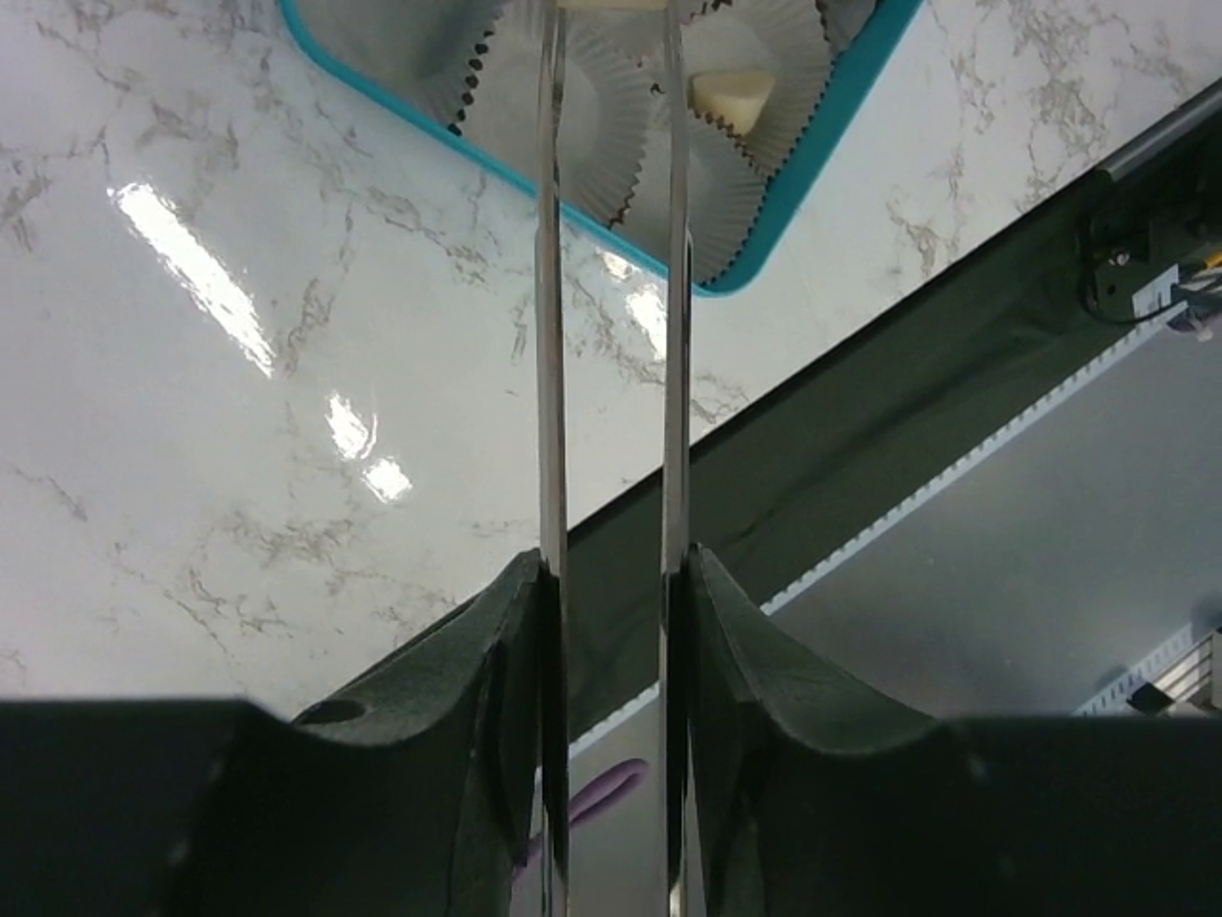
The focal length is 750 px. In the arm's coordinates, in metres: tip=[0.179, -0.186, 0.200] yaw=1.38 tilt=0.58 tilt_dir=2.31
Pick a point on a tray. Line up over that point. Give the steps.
Tray: at (854, 75)
Where the gripper would land: (451, 328)
Gap right in the picture: about 0.154 m
Gap up in the picture: about 0.095 m
Picture right, in the arm's axes = (cos(yaw), sin(yaw)) = (cos(1.38), sin(1.38)) = (0.190, 0.982)
Picture up, in the arm's axes = (-sin(yaw), cos(yaw)) = (-0.982, 0.190)
Move = gap right * picture right + gap up * picture up = 0.154 * (0.190, 0.982) + 0.095 * (-0.982, 0.190) = (-0.064, 0.169) m
Goal = tip + move = (0.179, -0.186) + (-0.064, 0.169) = (0.115, -0.017) m
Distance to move = sqrt((-0.064)^2 + 0.169^2) = 0.181 m
Lined up before the move (within 0.02 m)? 0.181 >= 0.02, so no
